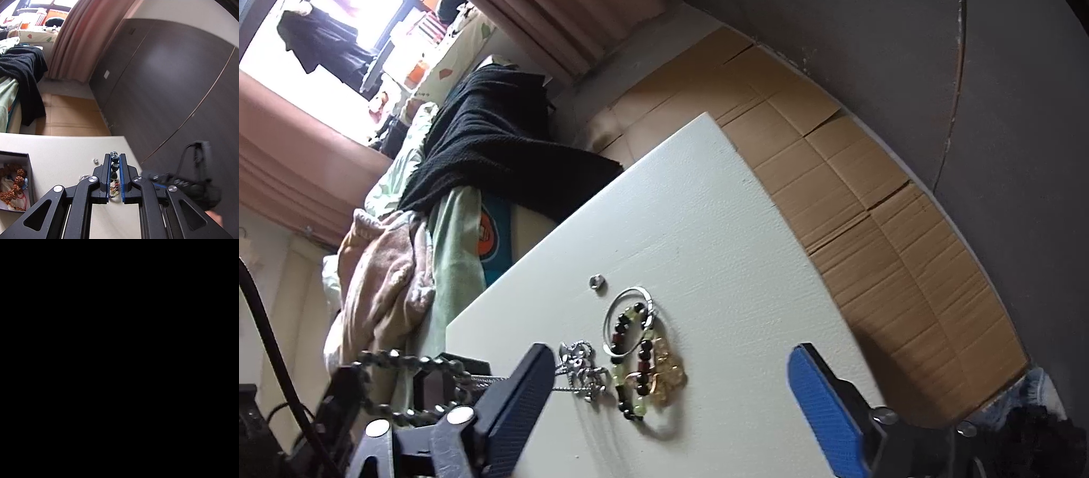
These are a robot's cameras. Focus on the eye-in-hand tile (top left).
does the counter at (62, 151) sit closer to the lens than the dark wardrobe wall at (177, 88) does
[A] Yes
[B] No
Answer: [A] Yes
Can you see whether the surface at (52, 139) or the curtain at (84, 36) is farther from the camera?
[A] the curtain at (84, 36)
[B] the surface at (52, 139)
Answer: [A] the curtain at (84, 36)
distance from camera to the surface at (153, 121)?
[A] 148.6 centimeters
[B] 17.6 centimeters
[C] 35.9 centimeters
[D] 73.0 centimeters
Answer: [D] 73.0 centimeters
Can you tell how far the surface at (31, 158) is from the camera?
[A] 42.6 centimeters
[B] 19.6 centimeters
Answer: [B] 19.6 centimeters
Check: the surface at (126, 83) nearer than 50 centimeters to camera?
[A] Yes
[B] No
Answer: [B] No
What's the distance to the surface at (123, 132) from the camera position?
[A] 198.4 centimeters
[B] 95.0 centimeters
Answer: [B] 95.0 centimeters
